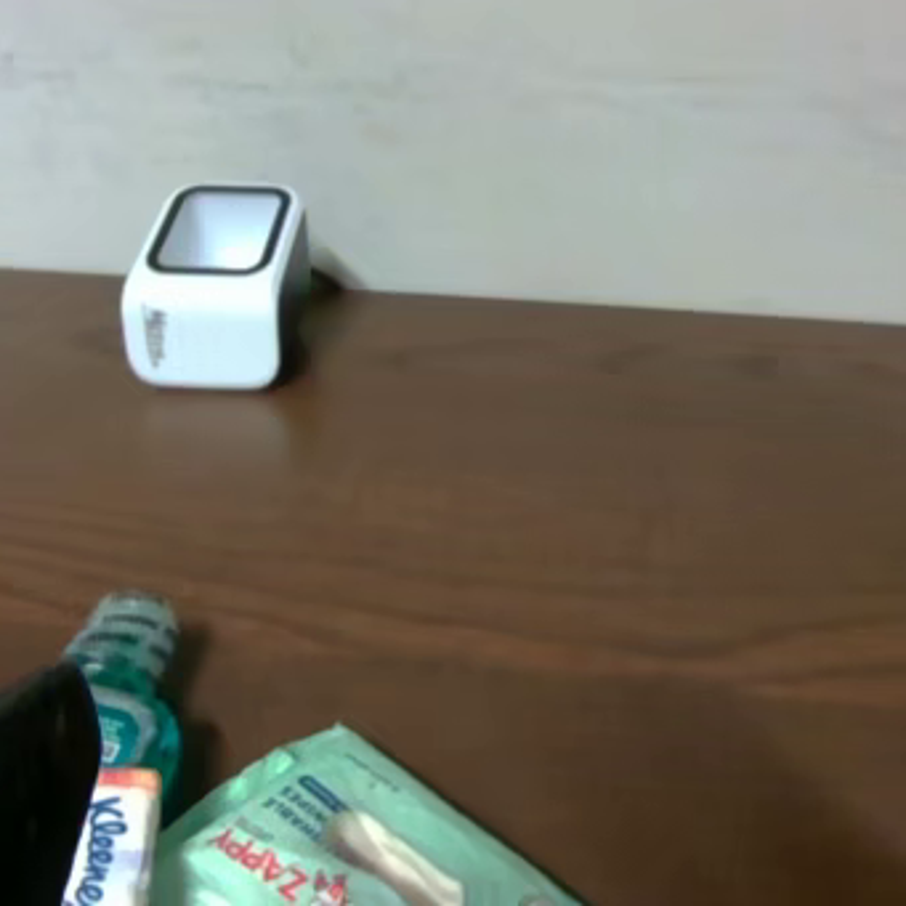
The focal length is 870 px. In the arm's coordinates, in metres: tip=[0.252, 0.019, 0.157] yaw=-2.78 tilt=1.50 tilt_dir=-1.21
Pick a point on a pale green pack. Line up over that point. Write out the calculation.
Pale green pack: pixel (243, 851)
Spot straight below the gripper: below the picture
Offset right in the picture ≈ -0.069 m
Offset up in the picture ≈ 0.071 m
Picture right, in the arm's axes = (cos(yaw), sin(yaw)) = (cos(-2.78), sin(-2.78)) = (-0.935, -0.354)
Picture up, in the arm's axes = (-sin(yaw), cos(yaw)) = (0.354, -0.935)
Move = offset right · picture right + offset up · picture up = -0.069 · (-0.935, -0.354) + 0.071 · (0.354, -0.935) = (0.090, -0.042) m
New position = tip + move = (0.252, 0.019) + (0.090, -0.042) = (0.342, -0.023) m
Length of the move = √(0.090² + (-0.042)²) = 0.099 m
Lined up before the move (within 0.02 m)? 0.099 ≥ 0.02, so no
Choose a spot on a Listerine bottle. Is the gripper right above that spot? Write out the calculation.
Listerine bottle: pixel (126, 641)
Spot straight below the gripper: below the picture
Offset right in the picture ≈ -0.130 m
Offset up in the picture ≈ 0.148 m
Picture right, in the arm's axes = (cos(yaw), sin(yaw)) = (cos(-2.78), sin(-2.78)) = (-0.935, -0.354)
Picture up, in the arm's axes = (-sin(yaw), cos(yaw)) = (0.354, -0.935)
Move = offset right · picture right + offset up · picture up = -0.130 · (-0.935, -0.354) + 0.148 · (0.354, -0.935) = (0.174, -0.092) m
New position = tip + move = (0.252, 0.019) + (0.174, -0.092) = (0.426, -0.073) m
Length of the move = √(0.174² + (-0.092)²) = 0.197 m
Lined up (within 0.02 m)? 0.197 ≥ 0.02, so no
